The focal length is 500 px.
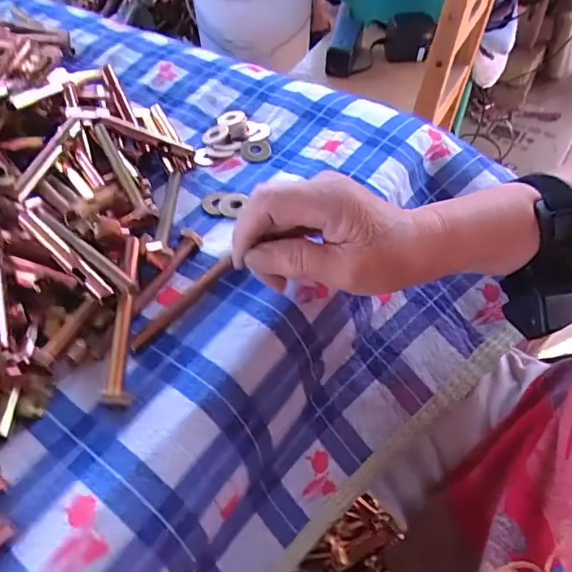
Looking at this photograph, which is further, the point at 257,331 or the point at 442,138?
the point at 442,138

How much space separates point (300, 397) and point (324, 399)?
0.127 feet

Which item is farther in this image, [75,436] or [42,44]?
[42,44]

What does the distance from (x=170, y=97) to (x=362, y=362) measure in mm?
300

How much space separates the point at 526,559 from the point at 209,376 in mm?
186

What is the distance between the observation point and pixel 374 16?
107.9 centimetres

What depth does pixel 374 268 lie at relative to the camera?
27.2cm

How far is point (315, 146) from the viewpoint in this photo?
416mm

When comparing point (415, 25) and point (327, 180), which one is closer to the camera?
point (327, 180)

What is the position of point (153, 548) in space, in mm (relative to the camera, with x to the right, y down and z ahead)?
(-64, 127, 237)

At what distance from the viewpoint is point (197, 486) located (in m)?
0.255

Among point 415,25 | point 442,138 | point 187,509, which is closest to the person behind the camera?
point 187,509

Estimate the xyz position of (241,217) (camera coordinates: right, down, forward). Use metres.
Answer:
(-0.024, -0.036, 0.263)

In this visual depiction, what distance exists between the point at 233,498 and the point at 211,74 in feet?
1.252

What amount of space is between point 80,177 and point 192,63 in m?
0.193

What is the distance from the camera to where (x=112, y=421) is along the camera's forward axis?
26.1 centimetres

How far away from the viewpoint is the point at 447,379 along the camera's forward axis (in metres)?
0.379

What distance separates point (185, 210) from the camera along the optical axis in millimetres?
378

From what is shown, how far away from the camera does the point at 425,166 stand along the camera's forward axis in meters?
0.421

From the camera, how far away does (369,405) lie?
1.190 ft

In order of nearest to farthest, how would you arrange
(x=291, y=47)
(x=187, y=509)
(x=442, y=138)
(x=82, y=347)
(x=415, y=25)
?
(x=187, y=509) < (x=82, y=347) < (x=442, y=138) < (x=415, y=25) < (x=291, y=47)

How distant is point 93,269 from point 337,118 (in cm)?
25.0

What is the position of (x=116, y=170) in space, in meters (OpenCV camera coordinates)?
(-0.124, -0.084, 0.361)
